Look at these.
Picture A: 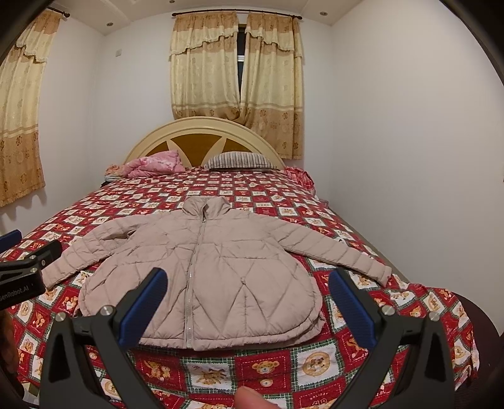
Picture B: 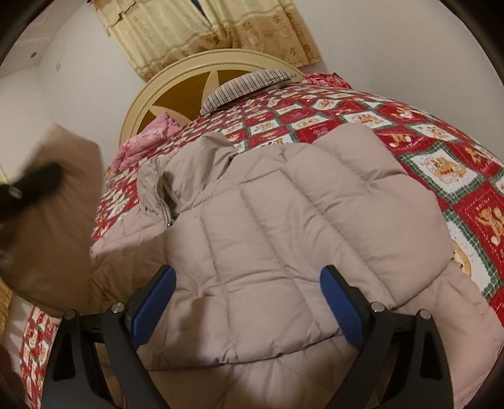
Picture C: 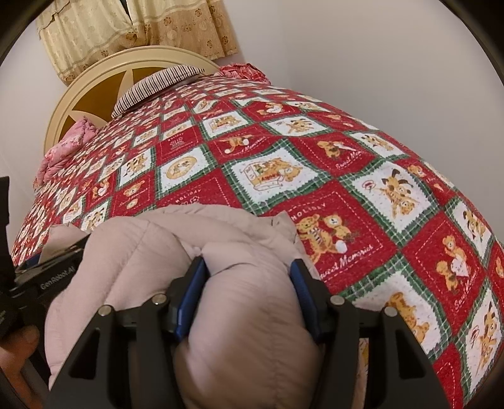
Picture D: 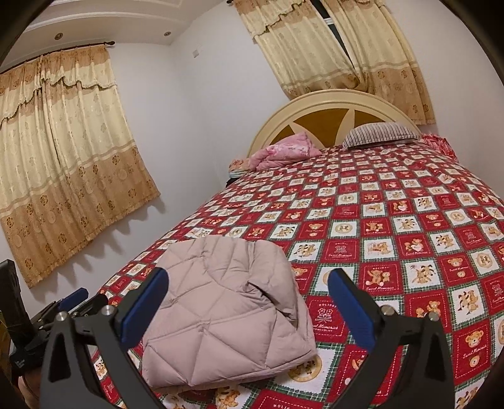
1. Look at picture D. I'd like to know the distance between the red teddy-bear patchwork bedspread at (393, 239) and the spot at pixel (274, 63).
about 191.7 cm
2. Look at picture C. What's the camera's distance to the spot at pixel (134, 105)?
about 92.6 cm
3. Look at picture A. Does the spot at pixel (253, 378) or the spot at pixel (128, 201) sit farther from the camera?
the spot at pixel (128, 201)
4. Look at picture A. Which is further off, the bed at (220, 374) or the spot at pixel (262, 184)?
the spot at pixel (262, 184)
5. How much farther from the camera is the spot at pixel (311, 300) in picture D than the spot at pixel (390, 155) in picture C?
11.5 cm
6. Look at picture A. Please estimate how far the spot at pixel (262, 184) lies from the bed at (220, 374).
about 112.0 cm
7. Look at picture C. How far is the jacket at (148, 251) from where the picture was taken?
about 10.8 cm
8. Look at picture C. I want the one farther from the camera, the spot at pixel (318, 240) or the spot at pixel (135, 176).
the spot at pixel (135, 176)
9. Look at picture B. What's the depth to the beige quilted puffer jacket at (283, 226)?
about 14.0 cm
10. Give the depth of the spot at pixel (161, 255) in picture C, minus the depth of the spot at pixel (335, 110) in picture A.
-169.2 cm
